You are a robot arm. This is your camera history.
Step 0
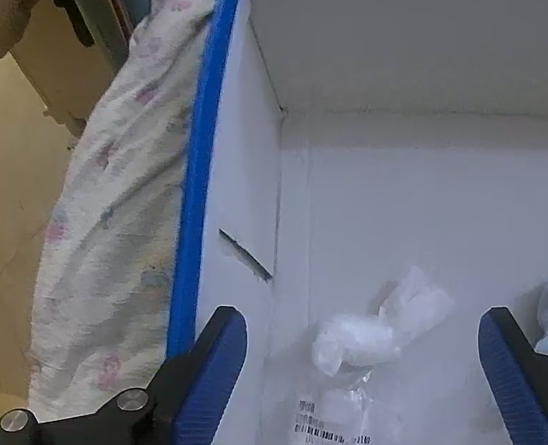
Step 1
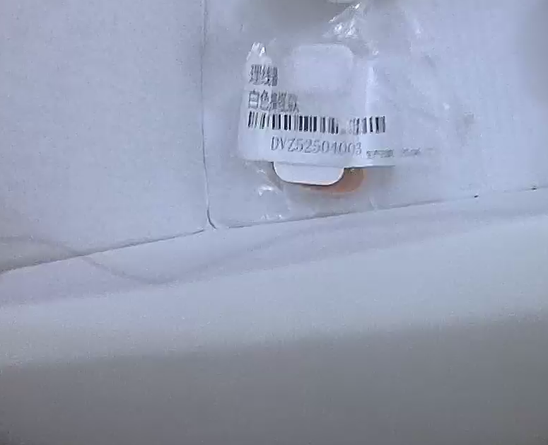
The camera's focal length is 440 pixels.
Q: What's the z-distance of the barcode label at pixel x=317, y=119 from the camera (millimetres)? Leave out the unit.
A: 115
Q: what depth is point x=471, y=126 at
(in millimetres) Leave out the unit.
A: 112
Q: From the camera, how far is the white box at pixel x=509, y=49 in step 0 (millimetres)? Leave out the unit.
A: 188
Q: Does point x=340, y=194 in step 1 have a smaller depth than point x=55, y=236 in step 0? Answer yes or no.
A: yes
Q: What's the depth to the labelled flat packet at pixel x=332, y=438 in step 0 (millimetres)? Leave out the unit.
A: 199
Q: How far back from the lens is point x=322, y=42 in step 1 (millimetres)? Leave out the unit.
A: 116
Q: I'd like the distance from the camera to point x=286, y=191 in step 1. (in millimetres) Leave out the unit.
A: 125
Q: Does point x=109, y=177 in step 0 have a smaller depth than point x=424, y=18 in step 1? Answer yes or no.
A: no
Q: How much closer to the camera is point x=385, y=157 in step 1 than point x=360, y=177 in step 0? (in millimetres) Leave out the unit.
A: 135
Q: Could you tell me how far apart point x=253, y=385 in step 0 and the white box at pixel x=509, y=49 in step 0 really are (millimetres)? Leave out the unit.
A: 216
